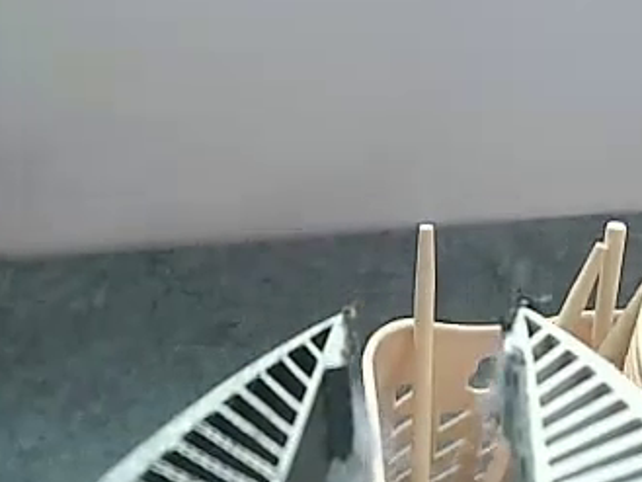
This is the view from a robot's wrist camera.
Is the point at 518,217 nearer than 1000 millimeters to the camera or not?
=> yes
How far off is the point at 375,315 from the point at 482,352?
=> Around 192 millimeters.
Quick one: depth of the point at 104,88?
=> It's about 435 millimeters away.
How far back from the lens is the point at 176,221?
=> Depth: 494 millimeters.
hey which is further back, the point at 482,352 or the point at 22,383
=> The point at 22,383, it's more distant.
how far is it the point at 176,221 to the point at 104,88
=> I get 90 millimeters.
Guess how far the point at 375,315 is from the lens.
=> Estimated at 462 millimeters.
